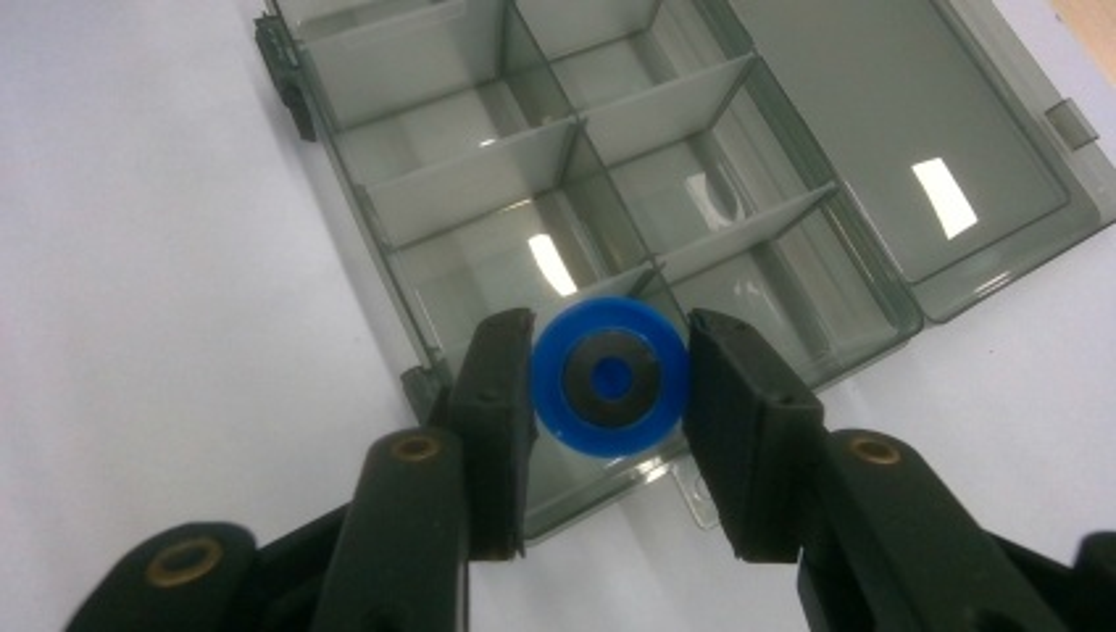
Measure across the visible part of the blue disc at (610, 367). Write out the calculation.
True size ≈ 2.4 cm
Endpoints: (610, 298), (610, 456)
Size in the image = 456 − 298 = 158 px
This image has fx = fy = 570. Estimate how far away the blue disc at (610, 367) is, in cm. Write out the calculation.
Depth = focal length × true size / size in the image = 570 × 2.4 / 158 = 8.7 cm
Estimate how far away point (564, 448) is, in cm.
18.0
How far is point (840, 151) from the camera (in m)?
0.221
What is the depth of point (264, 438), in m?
0.169
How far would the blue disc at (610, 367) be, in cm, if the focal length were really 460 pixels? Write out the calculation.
Depth = focal length × true size / size in the image = 460 × 2.4 / 158 = 7.0 cm
